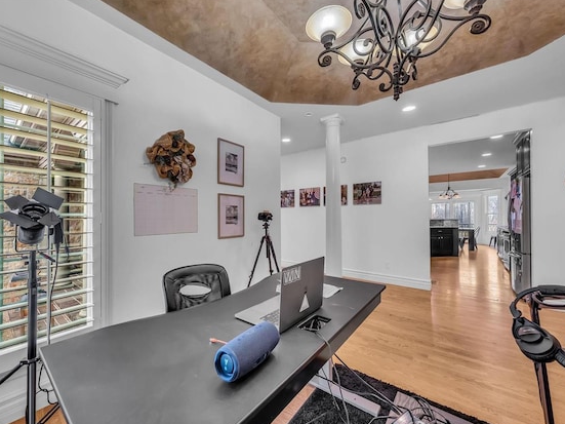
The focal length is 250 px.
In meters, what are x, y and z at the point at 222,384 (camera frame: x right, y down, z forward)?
(-0.18, 0.49, 0.69)

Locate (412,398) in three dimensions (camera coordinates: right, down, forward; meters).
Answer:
(0.84, 1.22, 1.68)

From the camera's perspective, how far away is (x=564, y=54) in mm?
2420

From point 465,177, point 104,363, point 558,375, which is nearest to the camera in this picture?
point 104,363

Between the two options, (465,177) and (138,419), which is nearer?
(138,419)

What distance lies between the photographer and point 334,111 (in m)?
3.47

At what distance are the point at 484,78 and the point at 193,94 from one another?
2987mm

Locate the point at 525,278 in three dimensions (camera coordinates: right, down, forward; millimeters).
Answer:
(3330, 921, 3647)

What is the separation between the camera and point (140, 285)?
1946 millimetres

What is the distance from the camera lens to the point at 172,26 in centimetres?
189

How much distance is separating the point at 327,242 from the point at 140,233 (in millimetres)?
2536

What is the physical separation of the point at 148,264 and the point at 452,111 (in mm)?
4175

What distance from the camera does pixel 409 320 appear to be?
2951 millimetres

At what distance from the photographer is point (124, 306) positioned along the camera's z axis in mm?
1845

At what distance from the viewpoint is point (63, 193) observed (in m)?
1.57

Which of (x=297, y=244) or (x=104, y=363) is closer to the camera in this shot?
(x=104, y=363)

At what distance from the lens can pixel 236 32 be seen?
206cm

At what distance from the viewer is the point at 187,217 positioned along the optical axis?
2.33 metres

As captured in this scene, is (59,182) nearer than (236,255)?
Yes

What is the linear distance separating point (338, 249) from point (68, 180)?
125 inches

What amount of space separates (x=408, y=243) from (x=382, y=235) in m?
0.42

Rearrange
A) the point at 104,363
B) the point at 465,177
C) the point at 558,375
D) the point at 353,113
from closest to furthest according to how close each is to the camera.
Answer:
the point at 104,363
the point at 558,375
the point at 353,113
the point at 465,177

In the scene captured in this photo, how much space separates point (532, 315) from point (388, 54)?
60.4 inches
